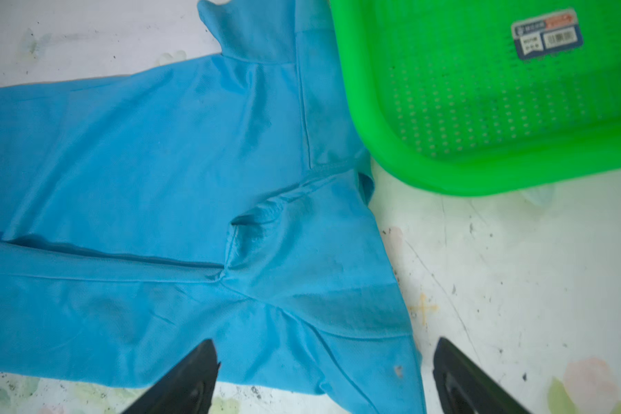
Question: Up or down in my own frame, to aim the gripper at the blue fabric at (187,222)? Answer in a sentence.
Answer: For pointing at the blue fabric at (187,222), the required vertical shift in the gripper frame is down.

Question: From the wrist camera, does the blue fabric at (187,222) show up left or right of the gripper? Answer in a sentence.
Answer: Pretty sure it's left.

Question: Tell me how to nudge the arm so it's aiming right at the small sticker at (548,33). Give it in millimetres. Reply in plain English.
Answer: 204 mm right and 133 mm up to line up with the small sticker at (548,33).

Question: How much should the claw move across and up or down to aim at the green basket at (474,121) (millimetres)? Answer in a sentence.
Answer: I'd say 141 mm right and 67 mm up.

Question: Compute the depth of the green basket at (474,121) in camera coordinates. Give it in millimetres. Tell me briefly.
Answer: Estimated at 213 mm.

